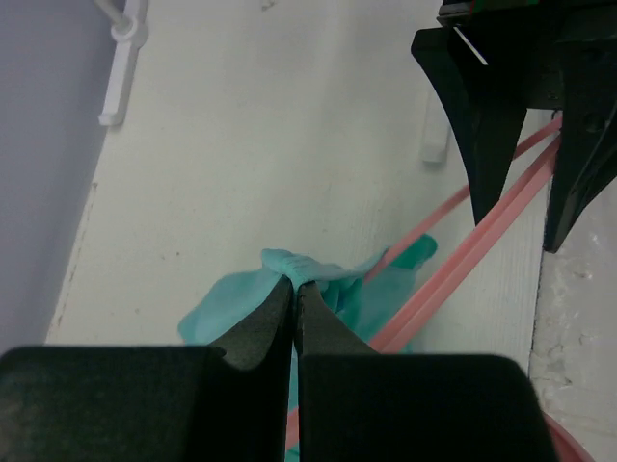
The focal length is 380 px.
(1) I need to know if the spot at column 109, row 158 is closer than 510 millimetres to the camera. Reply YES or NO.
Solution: NO
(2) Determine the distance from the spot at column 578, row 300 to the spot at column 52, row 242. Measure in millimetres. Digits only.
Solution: 778
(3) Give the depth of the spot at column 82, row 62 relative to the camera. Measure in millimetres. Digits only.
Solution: 638
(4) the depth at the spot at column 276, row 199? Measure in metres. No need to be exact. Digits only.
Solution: 0.55
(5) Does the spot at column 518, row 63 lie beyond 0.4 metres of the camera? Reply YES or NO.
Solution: NO
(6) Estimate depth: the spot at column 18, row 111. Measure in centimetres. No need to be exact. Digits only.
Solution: 56
